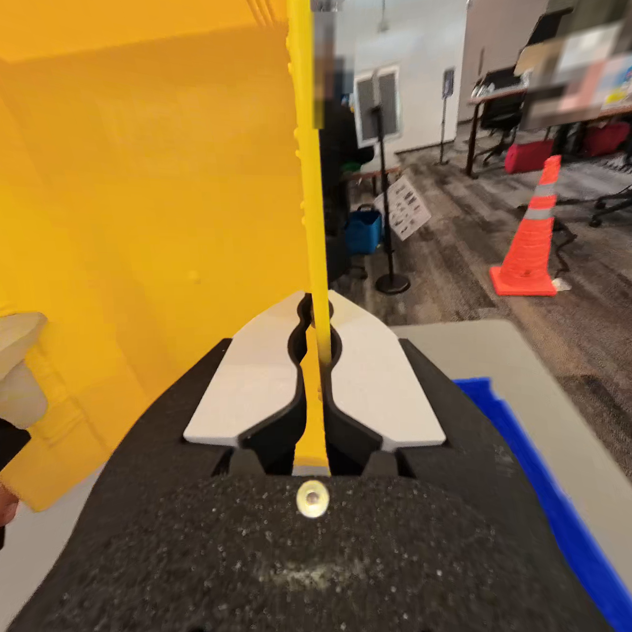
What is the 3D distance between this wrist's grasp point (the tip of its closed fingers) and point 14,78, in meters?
0.22

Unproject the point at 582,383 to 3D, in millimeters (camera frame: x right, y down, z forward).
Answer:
(1116, 285, 1111)

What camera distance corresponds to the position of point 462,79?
16.189 ft

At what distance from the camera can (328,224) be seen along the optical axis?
1638mm

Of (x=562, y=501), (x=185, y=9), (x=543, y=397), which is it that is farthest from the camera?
(x=543, y=397)

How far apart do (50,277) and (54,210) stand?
46 millimetres

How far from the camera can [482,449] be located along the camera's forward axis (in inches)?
2.42

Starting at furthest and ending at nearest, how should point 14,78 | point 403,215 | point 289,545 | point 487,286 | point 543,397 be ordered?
point 403,215 > point 487,286 > point 543,397 > point 14,78 > point 289,545

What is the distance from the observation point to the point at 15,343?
0.15 m

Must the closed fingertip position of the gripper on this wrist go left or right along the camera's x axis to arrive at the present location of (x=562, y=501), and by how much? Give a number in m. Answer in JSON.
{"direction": "right", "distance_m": 0.230}

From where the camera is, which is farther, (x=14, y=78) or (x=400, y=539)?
(x=14, y=78)

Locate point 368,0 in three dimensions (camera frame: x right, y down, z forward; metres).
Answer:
(0.864, -5.162, 4.334)

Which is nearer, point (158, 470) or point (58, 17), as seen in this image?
point (158, 470)

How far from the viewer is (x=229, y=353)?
3.45 inches

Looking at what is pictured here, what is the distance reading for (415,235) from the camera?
2515 millimetres

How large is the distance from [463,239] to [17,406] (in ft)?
8.70

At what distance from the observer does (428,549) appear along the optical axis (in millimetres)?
43

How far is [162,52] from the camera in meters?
0.14

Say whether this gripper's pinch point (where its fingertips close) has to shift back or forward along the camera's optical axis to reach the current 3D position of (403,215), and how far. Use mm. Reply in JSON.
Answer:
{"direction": "forward", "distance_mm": 2009}

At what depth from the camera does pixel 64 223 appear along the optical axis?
190 millimetres

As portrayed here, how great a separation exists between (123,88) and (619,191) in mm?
3755

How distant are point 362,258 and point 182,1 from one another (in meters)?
2.30

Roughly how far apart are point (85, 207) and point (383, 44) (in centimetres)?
655.0

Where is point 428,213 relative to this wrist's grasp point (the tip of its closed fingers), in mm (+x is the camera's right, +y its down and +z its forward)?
(918, -829, 2026)

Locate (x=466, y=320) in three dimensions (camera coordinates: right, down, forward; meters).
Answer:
(0.870, 0.024, 1.531)

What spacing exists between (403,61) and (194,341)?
6.61 metres

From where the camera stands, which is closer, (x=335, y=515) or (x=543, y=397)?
(x=335, y=515)
